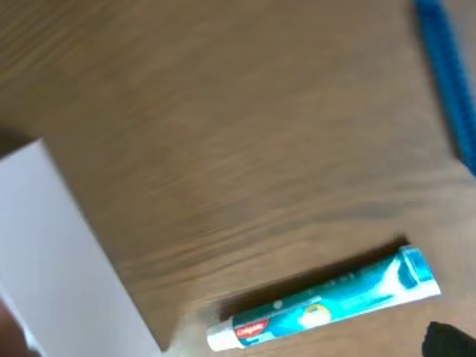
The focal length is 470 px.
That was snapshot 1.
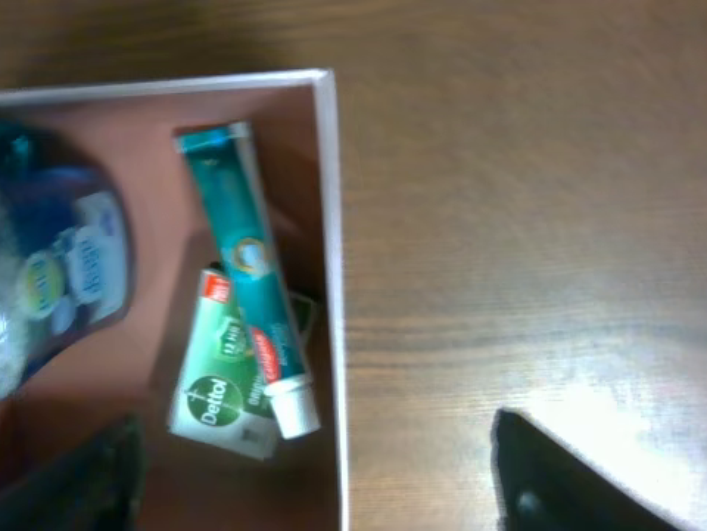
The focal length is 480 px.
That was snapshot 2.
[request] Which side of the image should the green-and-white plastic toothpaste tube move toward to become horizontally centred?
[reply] right
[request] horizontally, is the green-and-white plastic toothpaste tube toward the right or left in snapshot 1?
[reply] right
